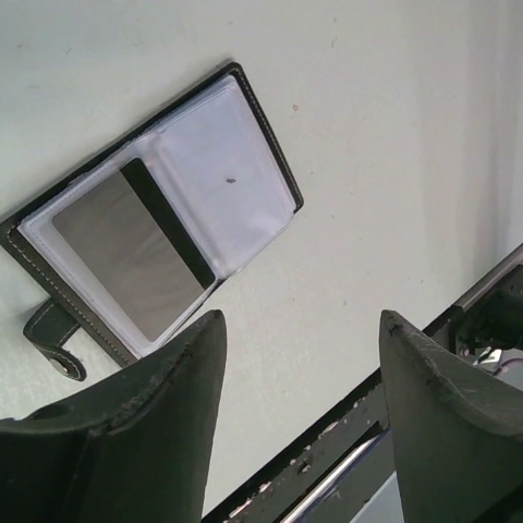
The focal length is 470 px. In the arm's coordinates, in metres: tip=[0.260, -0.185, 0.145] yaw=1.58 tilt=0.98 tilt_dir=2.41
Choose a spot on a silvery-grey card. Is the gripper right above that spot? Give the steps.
Silvery-grey card: at (128, 253)
Spot straight below the gripper: (123, 259)
Gap right in the picture ≈ 0.003 m
Gap up in the picture ≈ 0.003 m
Picture right, in the arm's axes = (cos(yaw), sin(yaw)) = (cos(1.58), sin(1.58)) = (-0.009, 1.000)
Picture up, in the arm's axes = (-sin(yaw), cos(yaw)) = (-1.000, -0.009)
Move = gap right × picture right + gap up × picture up = 0.003 × (-0.009, 1.000) + 0.003 × (-1.000, -0.009) = (-0.003, 0.003) m
New position = tip + move = (0.260, -0.185) + (-0.003, 0.003) = (0.257, -0.182) m
Length of the move = √((-0.003)² + 0.003²) = 0.004 m
Lined up (within 0.02 m)? 0.004 < 0.02, so yes
